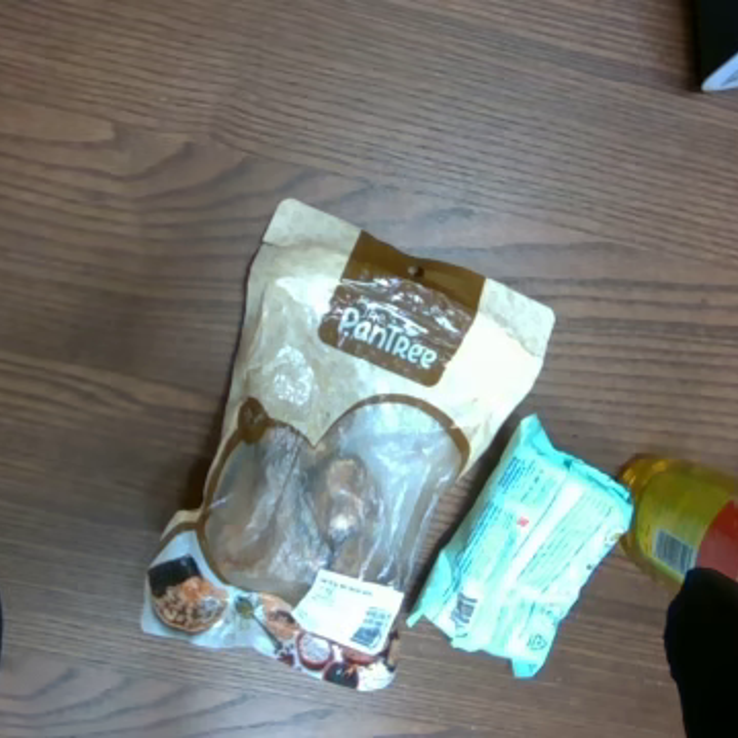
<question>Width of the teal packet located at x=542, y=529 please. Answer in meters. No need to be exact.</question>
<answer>0.07 m wide.</answer>
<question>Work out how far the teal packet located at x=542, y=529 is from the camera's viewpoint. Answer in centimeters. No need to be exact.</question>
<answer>Maybe 34 cm.</answer>
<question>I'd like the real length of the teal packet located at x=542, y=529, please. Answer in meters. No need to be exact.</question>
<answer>It measures roughly 0.12 m.</answer>
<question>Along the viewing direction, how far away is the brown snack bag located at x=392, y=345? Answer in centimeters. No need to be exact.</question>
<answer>The camera is 34 cm from the brown snack bag located at x=392, y=345.</answer>
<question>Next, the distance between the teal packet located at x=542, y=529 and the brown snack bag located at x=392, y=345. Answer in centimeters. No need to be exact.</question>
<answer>approx 12 cm</answer>
